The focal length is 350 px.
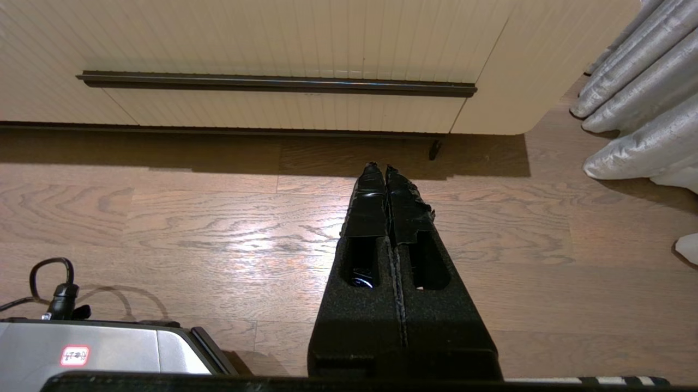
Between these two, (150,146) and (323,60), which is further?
(150,146)

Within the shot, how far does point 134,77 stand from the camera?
522 mm

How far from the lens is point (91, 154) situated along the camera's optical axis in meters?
0.79

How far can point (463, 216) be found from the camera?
28.94 inches

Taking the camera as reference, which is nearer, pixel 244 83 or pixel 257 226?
pixel 244 83

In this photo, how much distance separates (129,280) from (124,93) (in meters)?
0.36

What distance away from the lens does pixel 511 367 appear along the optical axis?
0.63 metres

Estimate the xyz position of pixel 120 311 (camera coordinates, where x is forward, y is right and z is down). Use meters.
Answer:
(0.678, -0.446, 0.216)

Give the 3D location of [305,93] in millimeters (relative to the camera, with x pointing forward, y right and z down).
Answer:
(565, -74, -168)

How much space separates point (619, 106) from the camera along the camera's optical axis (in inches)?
28.09

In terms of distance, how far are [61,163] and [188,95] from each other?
1.421ft

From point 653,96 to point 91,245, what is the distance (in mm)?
1142

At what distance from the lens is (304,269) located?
69.9cm

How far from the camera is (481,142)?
0.79m

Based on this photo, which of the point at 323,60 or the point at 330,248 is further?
the point at 330,248

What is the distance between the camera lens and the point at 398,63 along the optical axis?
495 mm

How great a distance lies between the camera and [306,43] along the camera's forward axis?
464 millimetres

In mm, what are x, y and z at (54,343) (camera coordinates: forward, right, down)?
(422, -356, 173)

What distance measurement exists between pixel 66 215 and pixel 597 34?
0.98 meters

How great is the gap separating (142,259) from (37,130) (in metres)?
0.42

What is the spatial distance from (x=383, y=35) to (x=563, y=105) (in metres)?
0.59
